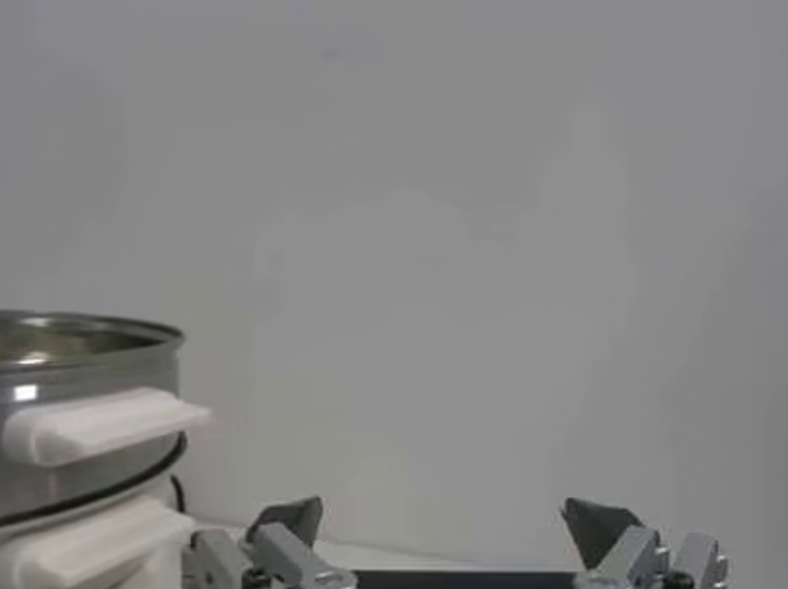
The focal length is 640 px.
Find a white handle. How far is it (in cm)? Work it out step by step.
Location: (61, 432)
Opposite edges: (2, 443), (206, 408)
Size in the image = sqrt((206 - 2)^2 + (443 - 408)^2) = 207 px
Real size ≈ 9.3 cm
Depth = focal length * real size / size in the image = 640 * 9.3 / 207 = 28.8 cm
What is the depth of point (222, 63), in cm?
61.0
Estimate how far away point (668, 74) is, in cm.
50.6
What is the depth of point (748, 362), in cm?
51.3
